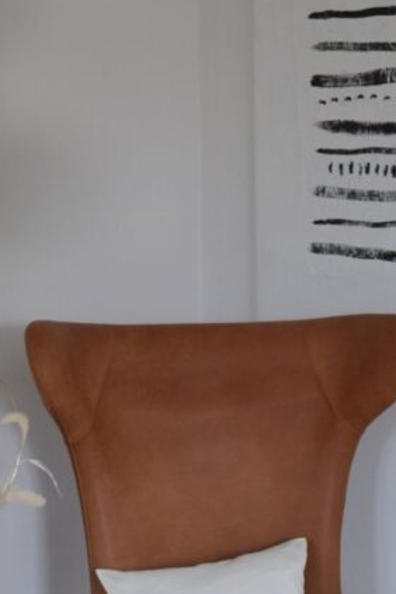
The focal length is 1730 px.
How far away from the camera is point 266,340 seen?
10.6 feet

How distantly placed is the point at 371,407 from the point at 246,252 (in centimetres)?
54

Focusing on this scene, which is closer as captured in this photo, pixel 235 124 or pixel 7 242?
pixel 7 242

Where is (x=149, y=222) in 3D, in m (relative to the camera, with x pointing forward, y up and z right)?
(3.49, 0.15, -0.10)

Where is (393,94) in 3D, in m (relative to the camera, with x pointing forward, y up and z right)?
(3.29, 0.38, 0.37)

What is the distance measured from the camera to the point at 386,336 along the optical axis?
3.16 meters

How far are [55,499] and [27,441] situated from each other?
0.44 ft

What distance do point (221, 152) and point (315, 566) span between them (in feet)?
2.96

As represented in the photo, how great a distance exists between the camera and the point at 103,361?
3.14 m

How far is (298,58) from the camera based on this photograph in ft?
11.3

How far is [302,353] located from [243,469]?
0.81 ft

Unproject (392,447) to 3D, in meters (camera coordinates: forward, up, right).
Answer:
(3.34, -0.29, 0.38)

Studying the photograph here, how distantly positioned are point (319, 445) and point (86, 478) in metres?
0.45

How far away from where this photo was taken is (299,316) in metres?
3.48

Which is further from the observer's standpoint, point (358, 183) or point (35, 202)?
point (358, 183)

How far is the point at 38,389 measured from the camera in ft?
10.1

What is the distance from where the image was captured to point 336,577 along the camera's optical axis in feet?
10.5

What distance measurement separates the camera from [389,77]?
3.29m

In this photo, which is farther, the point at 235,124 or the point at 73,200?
the point at 235,124

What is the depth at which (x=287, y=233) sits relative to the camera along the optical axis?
3468 millimetres

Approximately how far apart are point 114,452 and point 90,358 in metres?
0.18
